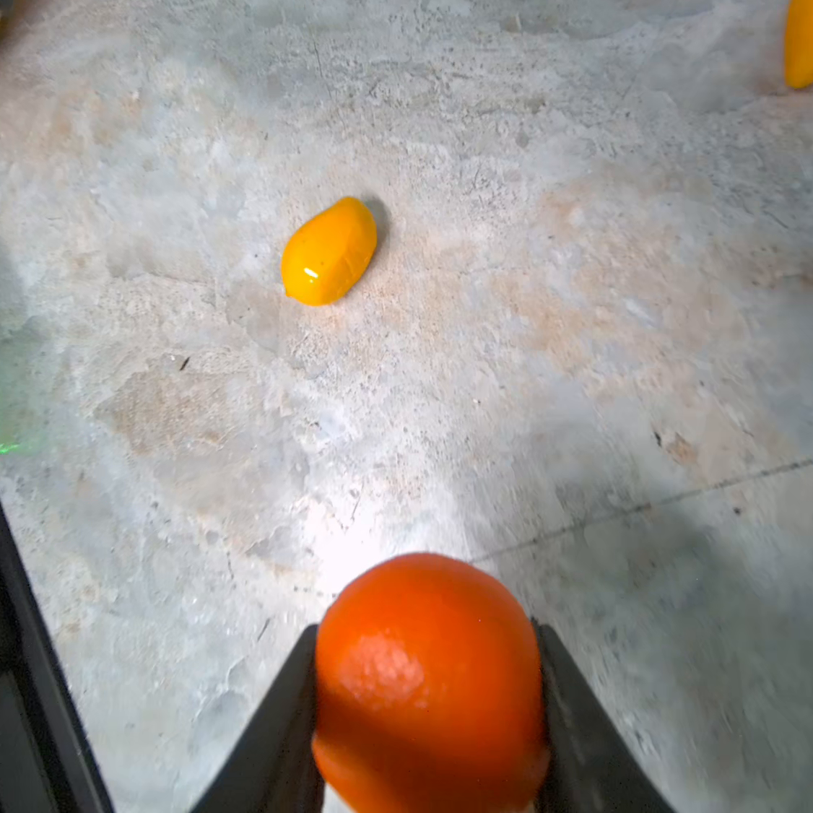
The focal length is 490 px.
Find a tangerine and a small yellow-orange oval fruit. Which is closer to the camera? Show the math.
Tangerine: at (429, 661), depth ≈ 7.3 cm
Small yellow-orange oval fruit: at (328, 255), depth ≈ 16.3 cm
Comparison: 7.3 < 16.3
Closer: tangerine
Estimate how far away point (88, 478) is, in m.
0.198
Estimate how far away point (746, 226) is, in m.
0.150
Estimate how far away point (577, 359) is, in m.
0.156
